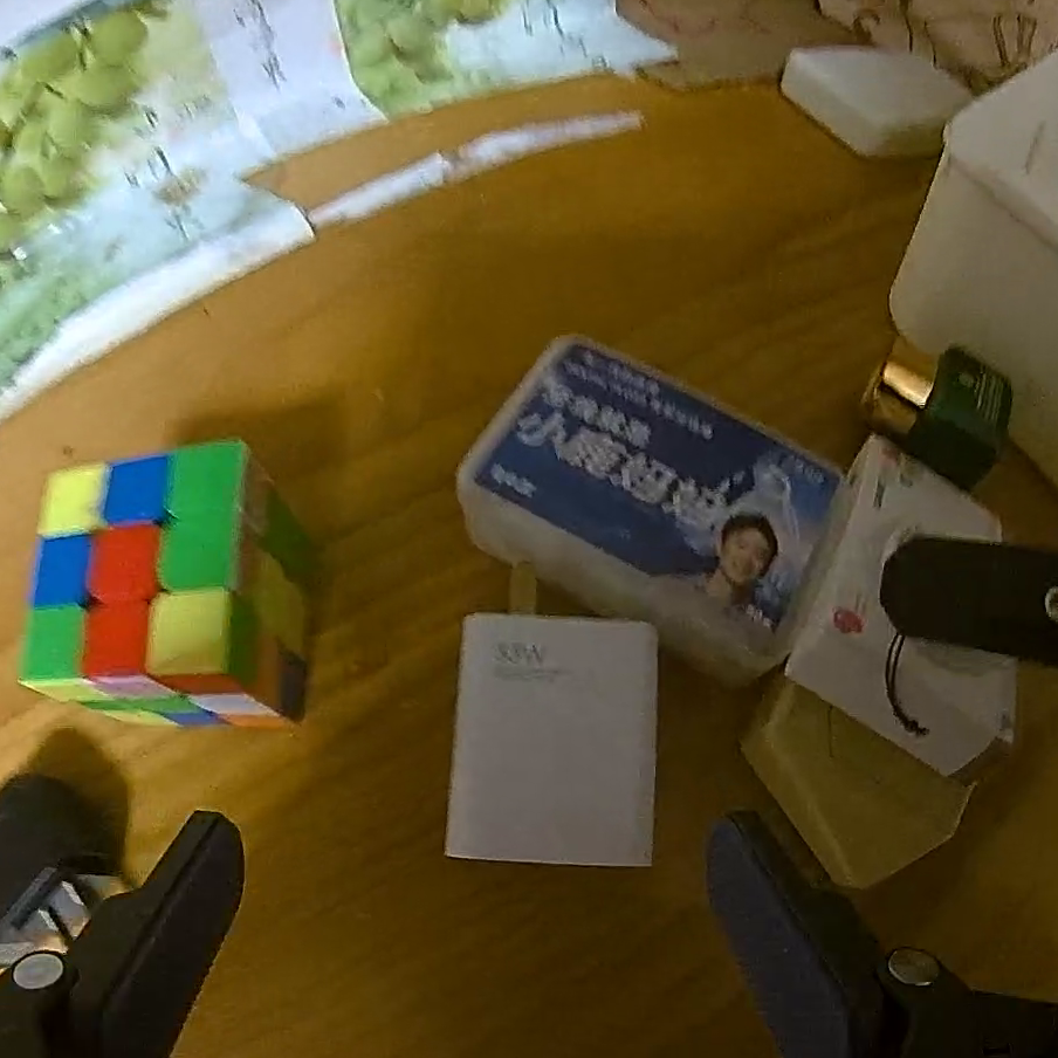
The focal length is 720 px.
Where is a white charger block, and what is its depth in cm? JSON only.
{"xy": [554, 728], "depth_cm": 15.6}
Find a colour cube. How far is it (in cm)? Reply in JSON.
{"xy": [170, 612], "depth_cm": 14.0}
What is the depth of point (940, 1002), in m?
0.06
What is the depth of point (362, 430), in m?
0.21
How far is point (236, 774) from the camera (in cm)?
18.5
